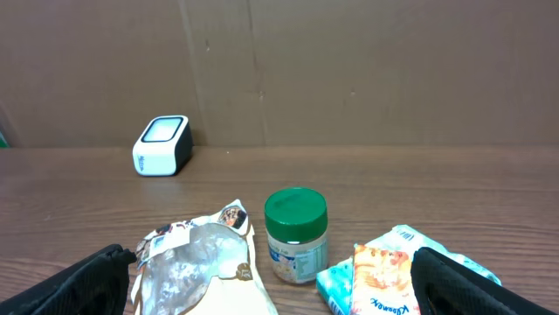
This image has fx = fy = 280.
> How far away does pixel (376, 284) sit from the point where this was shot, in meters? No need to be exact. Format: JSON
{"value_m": 0.24}
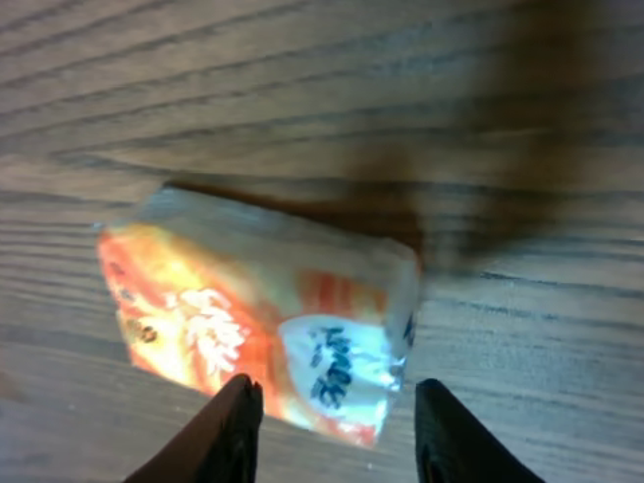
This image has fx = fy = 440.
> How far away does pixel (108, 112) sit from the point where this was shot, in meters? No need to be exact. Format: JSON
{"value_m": 0.12}
